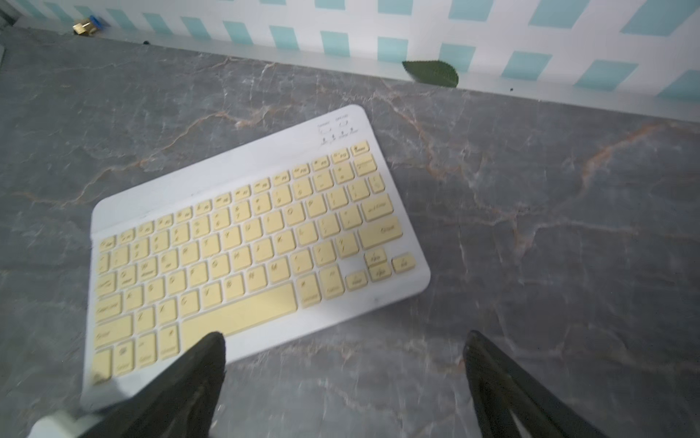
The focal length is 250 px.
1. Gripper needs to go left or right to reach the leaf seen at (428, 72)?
Hmm, right.
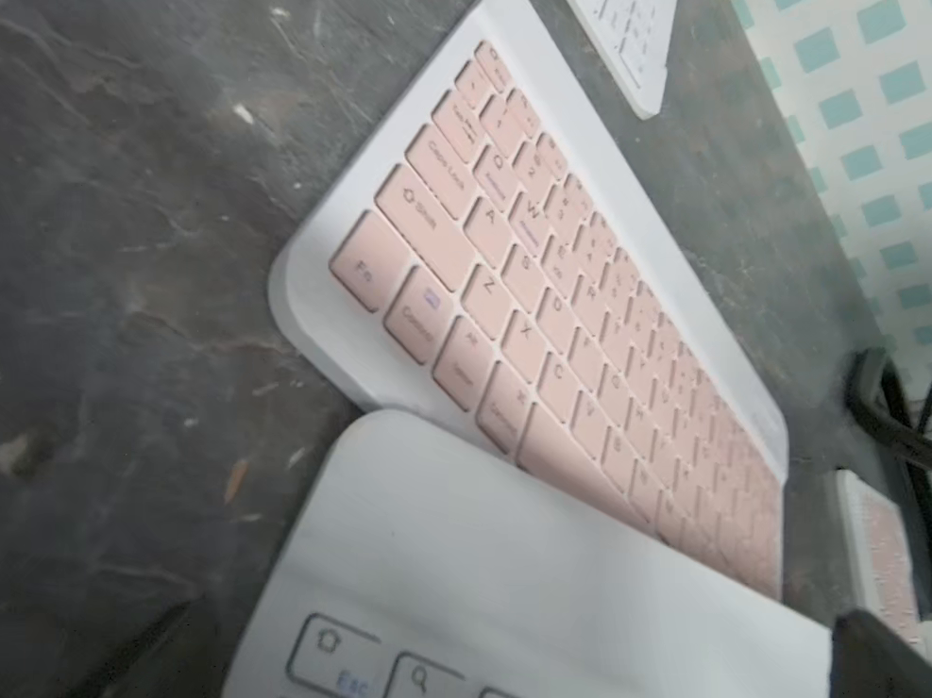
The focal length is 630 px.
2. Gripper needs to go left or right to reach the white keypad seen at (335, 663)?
Hmm, left.
